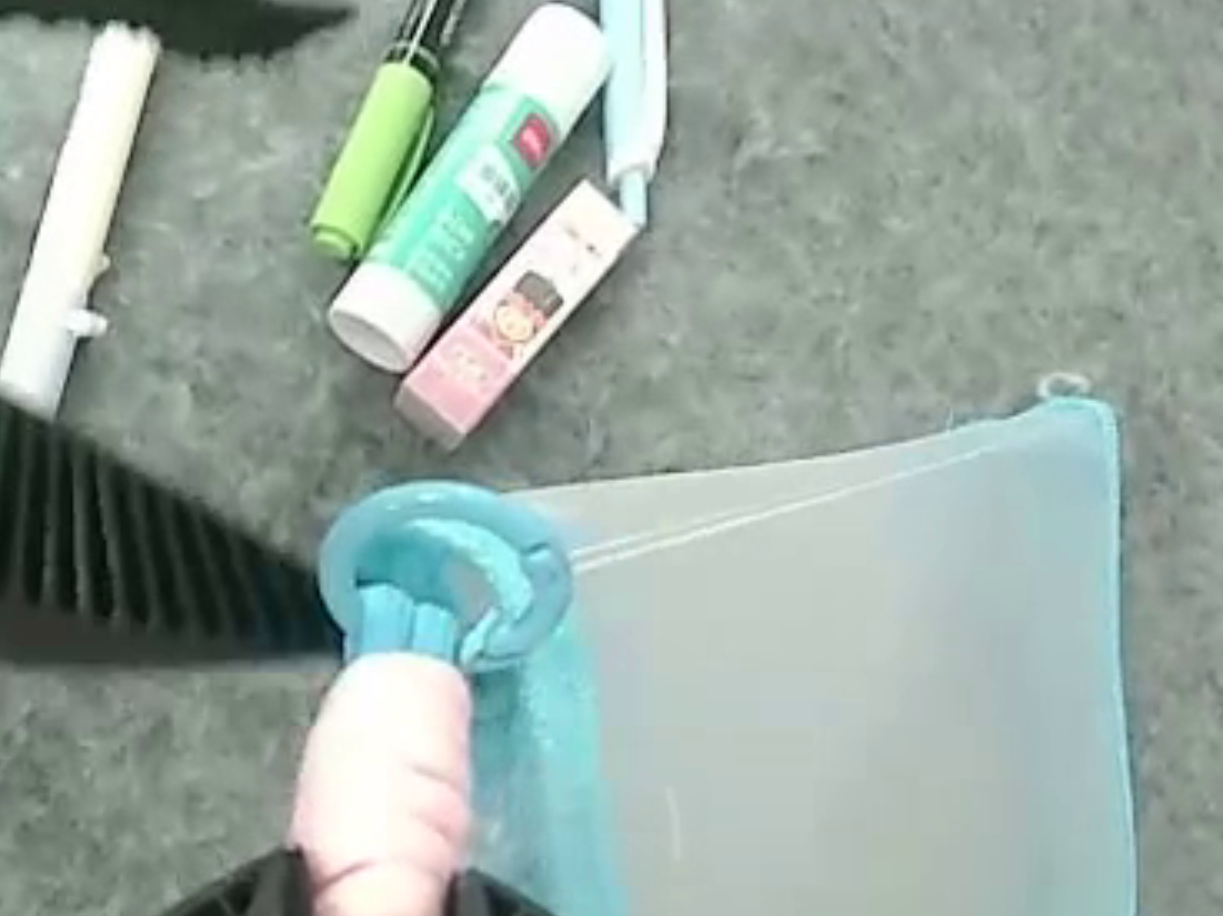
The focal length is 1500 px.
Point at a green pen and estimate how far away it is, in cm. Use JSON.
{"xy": [391, 131], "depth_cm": 30.4}
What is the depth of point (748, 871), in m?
0.274
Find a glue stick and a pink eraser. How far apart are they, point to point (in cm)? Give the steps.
Glue stick: at (414, 274), depth ≈ 29.7 cm
Pink eraser: at (488, 348), depth ≈ 30.1 cm
Offset in the image plane ≈ 2.0 cm
Depth offset = 30.1 - 29.7 = 0.4 cm
Straight-line distance = √(offset in the image plane² + depth offset²) = √(2.0² + 0.4²) = 2.0 cm
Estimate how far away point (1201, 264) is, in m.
0.353
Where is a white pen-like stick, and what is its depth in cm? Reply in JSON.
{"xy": [51, 321], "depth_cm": 28.9}
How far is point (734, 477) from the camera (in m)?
0.316
